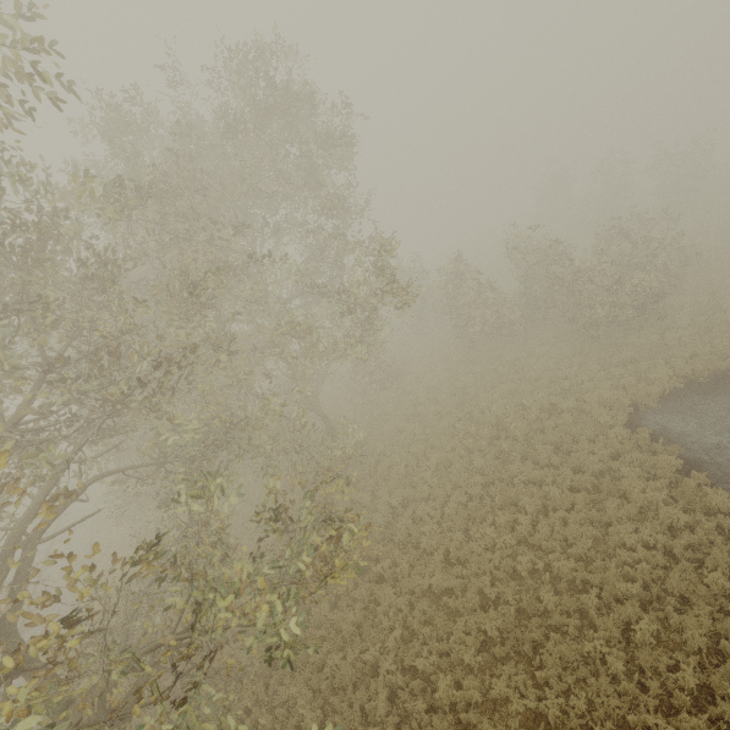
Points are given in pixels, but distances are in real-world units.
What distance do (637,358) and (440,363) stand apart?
1033 cm

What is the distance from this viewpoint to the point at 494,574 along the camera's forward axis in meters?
11.6

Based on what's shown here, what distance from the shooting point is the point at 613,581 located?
9810mm

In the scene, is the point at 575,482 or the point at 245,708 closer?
the point at 245,708

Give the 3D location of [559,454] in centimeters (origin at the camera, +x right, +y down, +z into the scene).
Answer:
(734, 336, 1450)

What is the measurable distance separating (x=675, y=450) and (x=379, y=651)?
11294mm

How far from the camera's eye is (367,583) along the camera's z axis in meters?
12.5

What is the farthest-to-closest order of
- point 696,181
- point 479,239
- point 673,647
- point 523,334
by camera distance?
point 479,239 → point 696,181 → point 523,334 → point 673,647

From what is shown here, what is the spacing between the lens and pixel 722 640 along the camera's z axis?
8.18m

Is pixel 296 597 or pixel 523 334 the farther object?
pixel 523 334

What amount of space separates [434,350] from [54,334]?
19603mm

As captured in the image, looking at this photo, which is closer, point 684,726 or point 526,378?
point 684,726

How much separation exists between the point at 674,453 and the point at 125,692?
18.0 meters

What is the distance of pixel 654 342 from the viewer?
18233 mm

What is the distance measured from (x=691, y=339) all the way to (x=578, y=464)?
381 inches

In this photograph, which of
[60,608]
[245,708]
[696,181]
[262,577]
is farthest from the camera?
[696,181]

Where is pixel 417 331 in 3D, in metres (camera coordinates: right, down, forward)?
(4.10, -2.52, 30.05)

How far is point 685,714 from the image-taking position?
7422 mm

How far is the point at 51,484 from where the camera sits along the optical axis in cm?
861

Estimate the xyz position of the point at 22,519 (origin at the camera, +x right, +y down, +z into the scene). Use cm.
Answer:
(-695, 314, 810)

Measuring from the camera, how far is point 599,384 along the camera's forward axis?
1685 centimetres

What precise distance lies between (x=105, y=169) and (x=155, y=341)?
11166 millimetres

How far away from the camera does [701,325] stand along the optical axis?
59.0 ft
